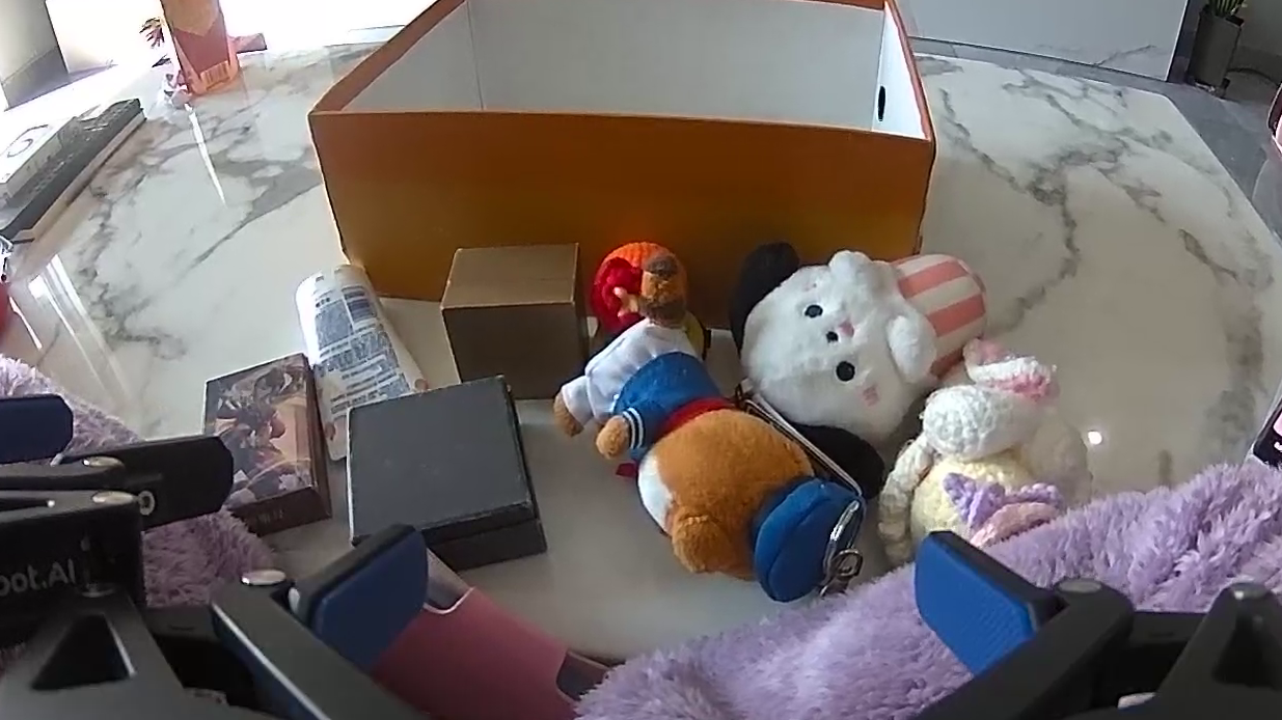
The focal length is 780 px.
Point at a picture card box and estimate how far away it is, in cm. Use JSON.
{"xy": [268, 439], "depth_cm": 32.4}
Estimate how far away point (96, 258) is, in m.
0.475
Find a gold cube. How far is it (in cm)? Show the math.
Location: (510, 315)
Opposite edges: (444, 326), (579, 319)
Apparent size = sqrt((579 - 444)**2 + (326 - 319)**2) = 135 px
True size ~ 6.3 cm
Distance from the camera = focal length * true size / apparent size = 780 * 6.3 / 135 = 36.4 cm
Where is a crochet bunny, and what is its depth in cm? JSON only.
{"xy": [982, 450], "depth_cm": 25.3}
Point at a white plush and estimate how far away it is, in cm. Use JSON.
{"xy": [844, 340], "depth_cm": 29.9}
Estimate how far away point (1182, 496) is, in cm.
19.5
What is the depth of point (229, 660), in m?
0.078
